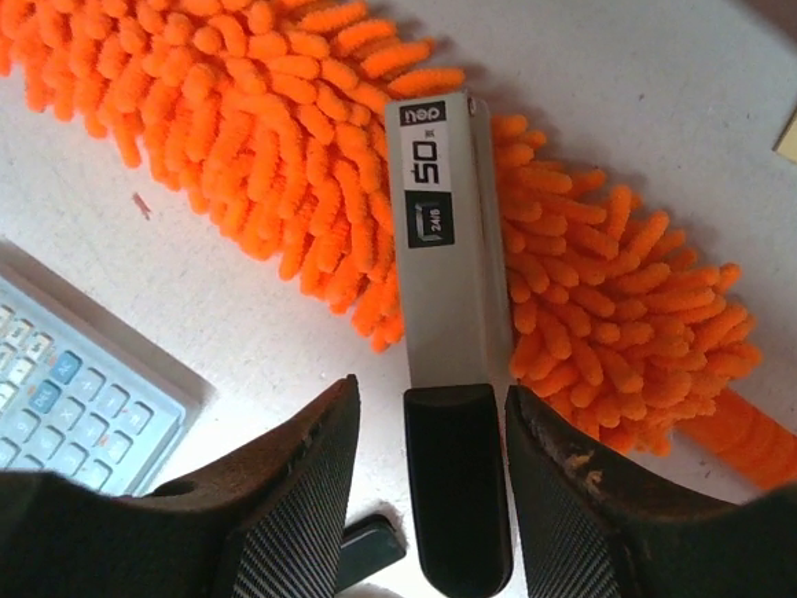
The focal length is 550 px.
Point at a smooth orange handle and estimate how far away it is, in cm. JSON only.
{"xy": [764, 451], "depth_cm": 18.9}
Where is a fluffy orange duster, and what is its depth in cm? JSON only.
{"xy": [252, 98], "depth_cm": 18.2}
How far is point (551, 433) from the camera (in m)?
0.110
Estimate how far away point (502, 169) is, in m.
0.182
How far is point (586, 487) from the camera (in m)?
0.082
